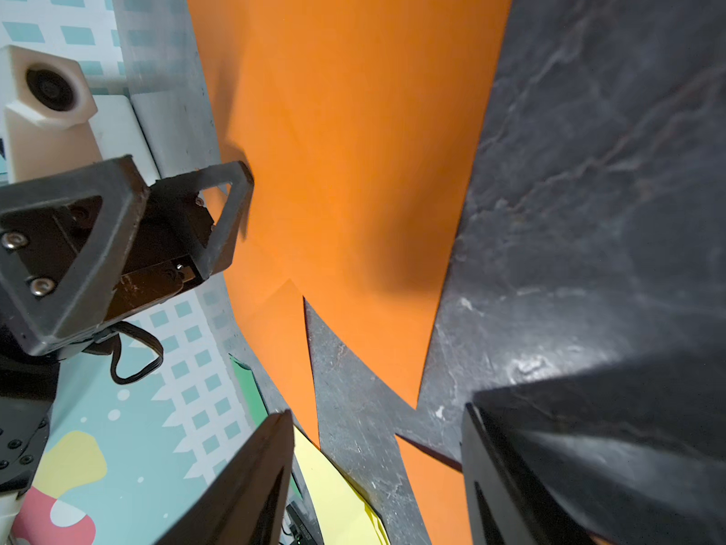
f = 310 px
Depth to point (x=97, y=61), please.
It's about 45 cm away.
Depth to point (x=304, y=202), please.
It's about 14 cm away.
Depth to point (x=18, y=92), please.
It's about 16 cm away.
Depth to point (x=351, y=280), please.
It's about 13 cm away.
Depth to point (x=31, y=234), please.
It's about 14 cm away.
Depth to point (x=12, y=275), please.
It's about 14 cm away.
